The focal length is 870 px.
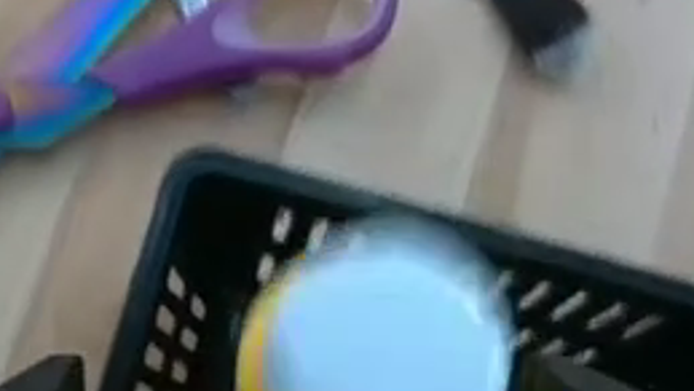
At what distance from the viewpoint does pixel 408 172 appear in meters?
0.205

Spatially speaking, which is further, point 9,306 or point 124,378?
point 9,306

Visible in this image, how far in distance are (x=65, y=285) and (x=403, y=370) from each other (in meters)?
0.114

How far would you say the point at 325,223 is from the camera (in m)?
0.151

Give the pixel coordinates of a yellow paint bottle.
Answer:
[373, 362]

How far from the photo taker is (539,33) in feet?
0.694

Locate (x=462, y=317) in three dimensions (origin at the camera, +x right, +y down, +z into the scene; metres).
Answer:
(0.012, 0.013, 0.095)

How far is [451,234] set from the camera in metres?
0.150

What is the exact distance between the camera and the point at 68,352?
18.1cm

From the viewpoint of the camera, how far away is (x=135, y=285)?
13.8cm

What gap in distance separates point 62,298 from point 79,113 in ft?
0.134

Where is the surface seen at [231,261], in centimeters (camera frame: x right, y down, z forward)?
(-2.3, 1.3, 17.1)

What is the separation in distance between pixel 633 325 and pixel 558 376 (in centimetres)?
6.8

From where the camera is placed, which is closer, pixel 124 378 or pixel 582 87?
pixel 124 378

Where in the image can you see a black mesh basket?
[199,255]

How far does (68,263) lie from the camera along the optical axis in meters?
0.186

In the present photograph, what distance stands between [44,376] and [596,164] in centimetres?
15.5

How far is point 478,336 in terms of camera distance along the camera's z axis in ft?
0.312

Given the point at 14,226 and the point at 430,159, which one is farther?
the point at 430,159
